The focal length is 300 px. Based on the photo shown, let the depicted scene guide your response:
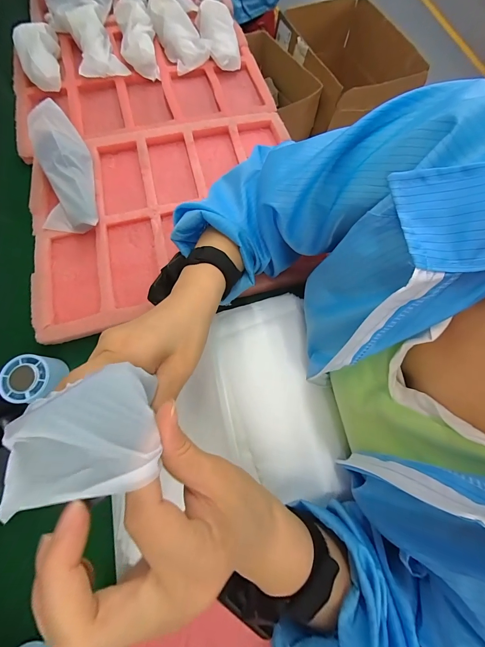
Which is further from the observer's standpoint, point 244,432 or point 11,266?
point 11,266

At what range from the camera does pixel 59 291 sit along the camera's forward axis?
1.391 ft

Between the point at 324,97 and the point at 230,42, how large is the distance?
59.8cm

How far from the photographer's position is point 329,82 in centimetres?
95.0

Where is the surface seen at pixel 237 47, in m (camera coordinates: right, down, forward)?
(-0.010, -0.562, 0.529)

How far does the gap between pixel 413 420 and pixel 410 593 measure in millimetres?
125

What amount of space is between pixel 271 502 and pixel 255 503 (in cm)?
3.0

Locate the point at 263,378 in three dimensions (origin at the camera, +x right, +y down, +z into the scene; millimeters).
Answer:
(27, 62, 388)

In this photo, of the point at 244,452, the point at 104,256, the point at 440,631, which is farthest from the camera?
the point at 104,256

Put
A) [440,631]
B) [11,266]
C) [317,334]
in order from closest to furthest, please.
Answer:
[440,631] < [317,334] < [11,266]

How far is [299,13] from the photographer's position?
0.972 m

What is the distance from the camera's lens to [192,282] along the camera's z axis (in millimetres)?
280

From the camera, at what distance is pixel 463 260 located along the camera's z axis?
0.169m

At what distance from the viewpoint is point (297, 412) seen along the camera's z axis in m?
0.375

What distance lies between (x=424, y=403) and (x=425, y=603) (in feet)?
0.441

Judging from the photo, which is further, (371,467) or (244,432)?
(244,432)

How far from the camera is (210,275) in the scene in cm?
29.0

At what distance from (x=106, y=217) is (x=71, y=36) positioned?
0.444m

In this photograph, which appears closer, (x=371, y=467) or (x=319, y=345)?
(x=371, y=467)

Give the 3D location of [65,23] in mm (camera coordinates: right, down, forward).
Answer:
(-346, -590, 512)

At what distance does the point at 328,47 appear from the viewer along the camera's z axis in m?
1.117

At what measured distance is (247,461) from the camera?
1.179ft

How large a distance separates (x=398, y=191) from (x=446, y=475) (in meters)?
0.186
